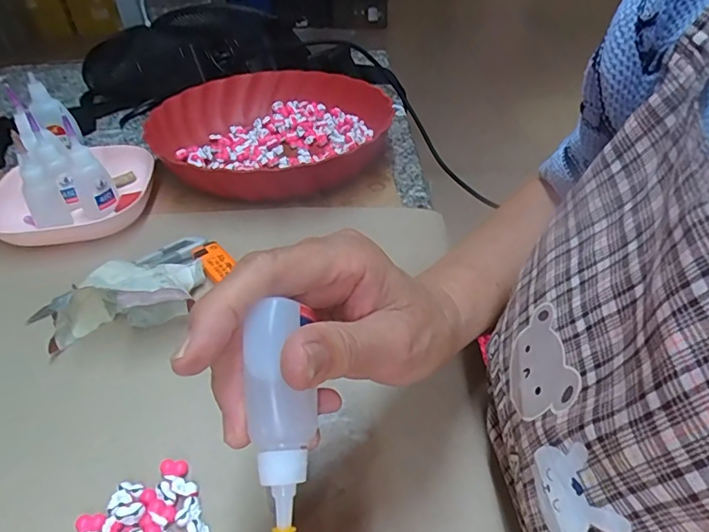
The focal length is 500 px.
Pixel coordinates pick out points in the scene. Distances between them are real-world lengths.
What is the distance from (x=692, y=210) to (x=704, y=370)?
5.1cm

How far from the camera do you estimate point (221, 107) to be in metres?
0.588

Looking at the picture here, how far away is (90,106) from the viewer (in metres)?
0.642

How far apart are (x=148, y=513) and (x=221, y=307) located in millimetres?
156

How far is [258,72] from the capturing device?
60.2 centimetres

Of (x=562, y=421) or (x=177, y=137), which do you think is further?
(x=177, y=137)

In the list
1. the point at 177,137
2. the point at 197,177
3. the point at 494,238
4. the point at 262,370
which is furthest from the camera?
the point at 177,137

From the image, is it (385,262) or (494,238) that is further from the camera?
(494,238)

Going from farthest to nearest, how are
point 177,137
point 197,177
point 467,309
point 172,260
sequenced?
point 177,137 > point 197,177 > point 172,260 > point 467,309

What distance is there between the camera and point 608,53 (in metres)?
0.222

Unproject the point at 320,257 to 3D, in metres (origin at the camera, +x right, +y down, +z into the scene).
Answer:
(-0.013, -0.003, 0.185)

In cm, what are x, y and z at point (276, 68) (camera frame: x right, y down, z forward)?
(-9.7, -24.4, 61.5)

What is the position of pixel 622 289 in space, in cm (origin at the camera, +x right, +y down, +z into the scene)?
(9.8, 0.9, 18.3)

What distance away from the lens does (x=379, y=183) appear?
49.9 cm

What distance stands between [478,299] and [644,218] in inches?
3.76

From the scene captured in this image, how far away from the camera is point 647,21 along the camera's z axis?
21.0cm

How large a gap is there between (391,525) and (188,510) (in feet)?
0.343

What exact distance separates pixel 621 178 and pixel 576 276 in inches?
1.83

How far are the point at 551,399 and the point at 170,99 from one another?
0.501 meters

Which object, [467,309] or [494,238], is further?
[494,238]

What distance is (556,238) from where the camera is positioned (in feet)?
0.767

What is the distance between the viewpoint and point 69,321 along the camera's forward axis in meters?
0.338

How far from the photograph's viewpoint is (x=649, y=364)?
152mm
